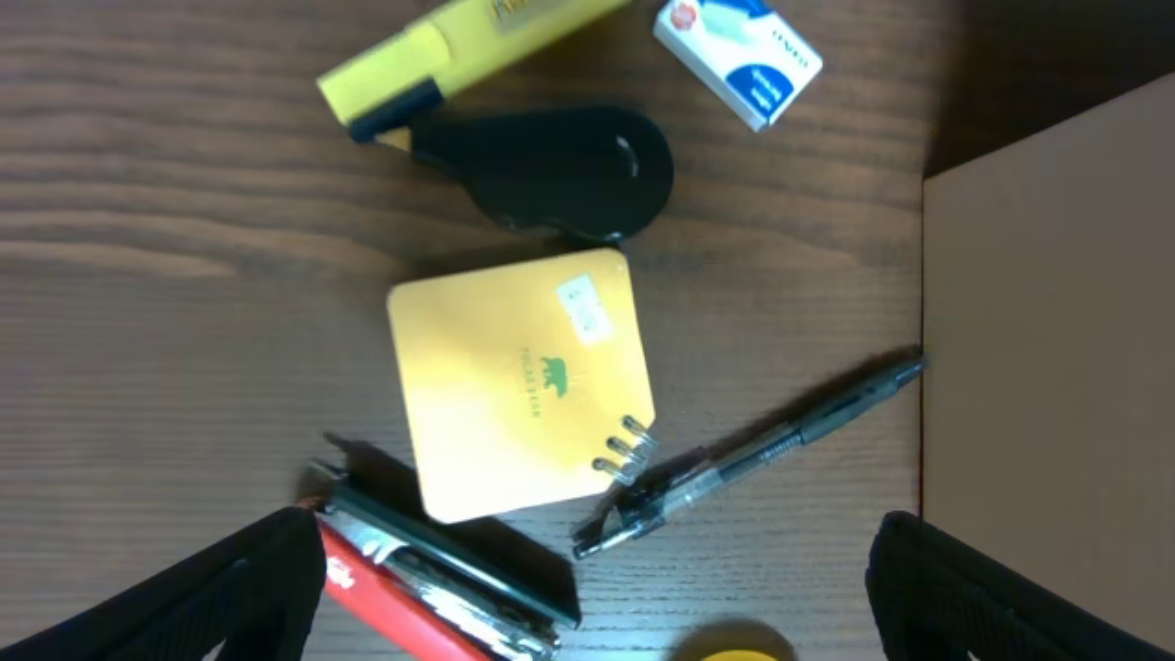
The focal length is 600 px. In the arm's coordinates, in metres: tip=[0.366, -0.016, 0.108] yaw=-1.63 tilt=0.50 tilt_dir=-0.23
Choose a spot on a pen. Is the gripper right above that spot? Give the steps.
Pen: at (683, 480)
Going straight down, the gripper lands at: (560, 441)
Error right in the picture ≈ 0.045 m
Error up in the picture ≈ -0.014 m
Picture right, in the arm's axes = (cos(yaw), sin(yaw)) = (cos(-1.63), sin(-1.63)) = (-0.059, -0.998)
Picture up, in the arm's axes = (-sin(yaw), cos(yaw)) = (0.998, -0.059)
Move = error right * picture right + error up * picture up = 0.045 * (-0.059, -0.998) + (-0.014) * (0.998, -0.059) = (-0.017, -0.044) m
Target = tip + move = (0.366, -0.016) + (-0.017, -0.044) = (0.349, -0.060) m
Length of the move = sqrt((-0.017)^2 + (-0.044)^2) = 0.047 m
Lined up (within 0.02 m)? 0.047 >= 0.02, so no
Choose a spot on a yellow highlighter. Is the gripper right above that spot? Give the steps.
Yellow highlighter: at (474, 35)
Going straight down, the gripper lands at: (560, 441)
Error right in the picture ≈ -0.030 m
Error up in the picture ≈ 0.133 m
Picture right, in the arm's axes = (cos(yaw), sin(yaw)) = (cos(-1.63), sin(-1.63)) = (-0.059, -0.998)
Picture up, in the arm's axes = (-sin(yaw), cos(yaw)) = (0.998, -0.059)
Move = error right * picture right + error up * picture up = -0.030 * (-0.059, -0.998) + 0.133 * (0.998, -0.059) = (0.135, 0.022) m
Target = tip + move = (0.366, -0.016) + (0.135, 0.022) = (0.501, 0.006) m
Length of the move = sqrt(0.135^2 + 0.022^2) = 0.137 m
Lined up (within 0.02 m)? 0.137 >= 0.02, so no
